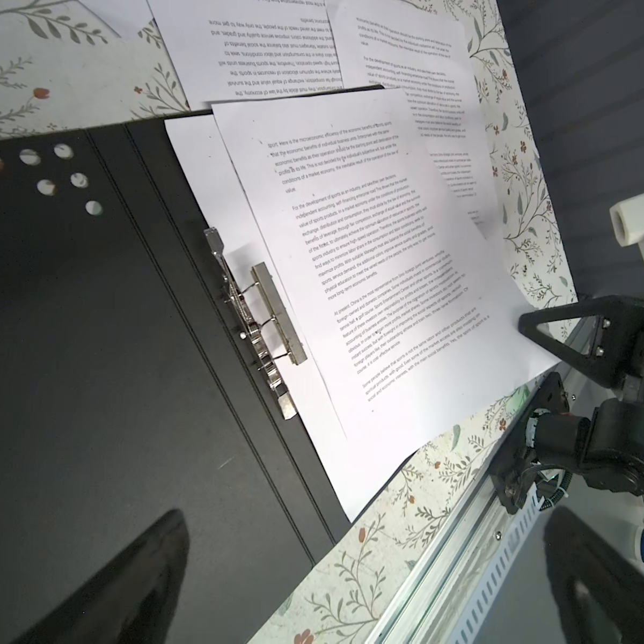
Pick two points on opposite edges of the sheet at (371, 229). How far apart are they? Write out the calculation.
Physical span ≈ 32.1 cm
Edge pixels: (310, 97), (460, 419)
Span in pixels = sqrt((460 - 310)^2 + (419 - 97)^2) = 355 px
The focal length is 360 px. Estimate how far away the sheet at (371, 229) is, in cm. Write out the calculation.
Distance = focal length * physical span / span in pixels = 360 * 32.1 / 355 = 32.6 cm
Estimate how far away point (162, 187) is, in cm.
22.4
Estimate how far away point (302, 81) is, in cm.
29.4
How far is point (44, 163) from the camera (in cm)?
19.0
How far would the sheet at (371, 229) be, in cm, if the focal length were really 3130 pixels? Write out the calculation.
Distance = focal length * physical span / span in pixels = 3130 * 32.1 / 355 = 283.0 cm
